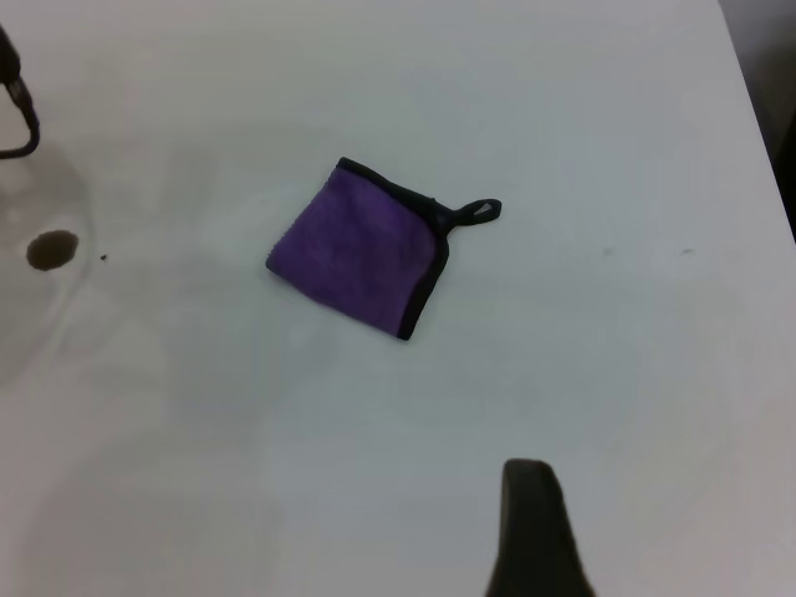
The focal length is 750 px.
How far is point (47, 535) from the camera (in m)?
0.452
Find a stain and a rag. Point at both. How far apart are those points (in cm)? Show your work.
Stain: pixel (52, 250), depth ≈ 55.5 cm
Rag: pixel (355, 256), depth ≈ 54.8 cm
Gap across the image ≈ 22.0 cm
Depth gap = 55.5 - 54.8 = 0.7 cm
Total distance = sqrt(gap across the image^2 + depth gap^2) = sqrt(22.0^2 + 0.7^2) = 22.0 cm
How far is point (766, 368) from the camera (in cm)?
52.2
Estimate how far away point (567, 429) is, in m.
0.495
